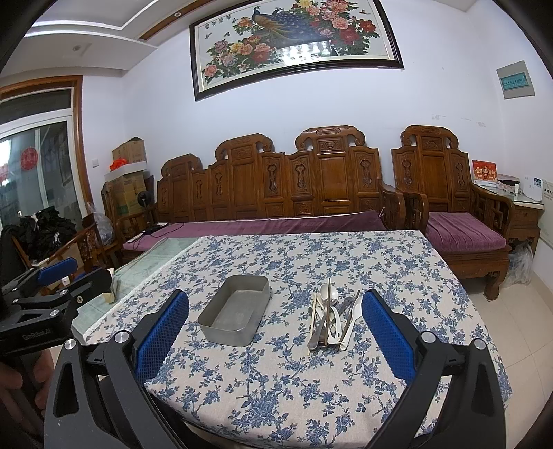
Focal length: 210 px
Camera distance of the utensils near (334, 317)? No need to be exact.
Its depth is about 44cm.
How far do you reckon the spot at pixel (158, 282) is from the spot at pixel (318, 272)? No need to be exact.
I get 58cm.
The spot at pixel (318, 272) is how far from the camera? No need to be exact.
About 64cm from the camera.
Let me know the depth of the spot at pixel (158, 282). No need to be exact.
The spot at pixel (158, 282) sits about 70cm away.
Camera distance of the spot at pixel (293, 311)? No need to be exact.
Close to 50cm.
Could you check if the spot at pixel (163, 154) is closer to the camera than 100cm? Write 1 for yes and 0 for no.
0
